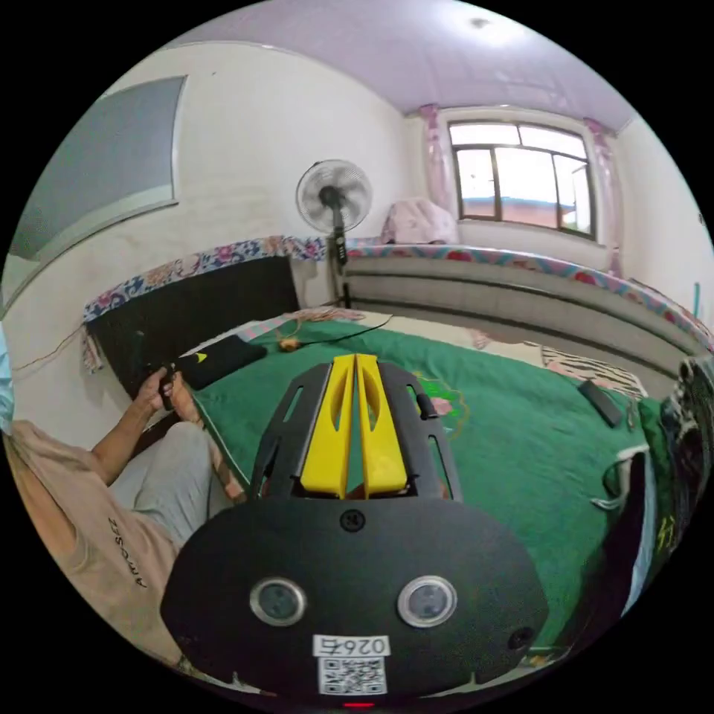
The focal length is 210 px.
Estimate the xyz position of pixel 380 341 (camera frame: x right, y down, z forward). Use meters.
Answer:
(0.098, -0.096, 0.912)

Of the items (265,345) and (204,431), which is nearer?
(204,431)

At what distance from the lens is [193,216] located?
0.89 meters

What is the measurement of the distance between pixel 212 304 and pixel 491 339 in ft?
5.15

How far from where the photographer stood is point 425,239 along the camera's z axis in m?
2.17

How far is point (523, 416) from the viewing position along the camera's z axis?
1.535 feet

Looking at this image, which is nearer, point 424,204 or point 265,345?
point 265,345

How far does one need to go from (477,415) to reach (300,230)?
5.910 feet

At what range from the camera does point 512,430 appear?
0.44 metres

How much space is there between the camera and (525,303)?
111.4 cm

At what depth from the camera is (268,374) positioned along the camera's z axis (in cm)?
78.9

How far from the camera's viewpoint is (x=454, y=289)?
1.38 m

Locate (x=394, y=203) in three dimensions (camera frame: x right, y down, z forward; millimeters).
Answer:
(504, -2199, 2372)

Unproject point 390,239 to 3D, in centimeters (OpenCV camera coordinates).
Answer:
(40.4, -155.3, 236.1)

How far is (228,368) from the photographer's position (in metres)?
0.82

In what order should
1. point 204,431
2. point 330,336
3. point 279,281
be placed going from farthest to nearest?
point 279,281 > point 330,336 > point 204,431

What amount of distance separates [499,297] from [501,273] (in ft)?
0.55

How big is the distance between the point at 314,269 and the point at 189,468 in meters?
1.78

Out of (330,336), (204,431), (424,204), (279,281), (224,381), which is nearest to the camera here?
(204,431)

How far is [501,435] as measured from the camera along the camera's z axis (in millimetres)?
436

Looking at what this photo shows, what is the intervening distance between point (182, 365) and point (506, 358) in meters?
1.50

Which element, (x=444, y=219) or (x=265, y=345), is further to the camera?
(x=444, y=219)

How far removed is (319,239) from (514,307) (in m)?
1.63
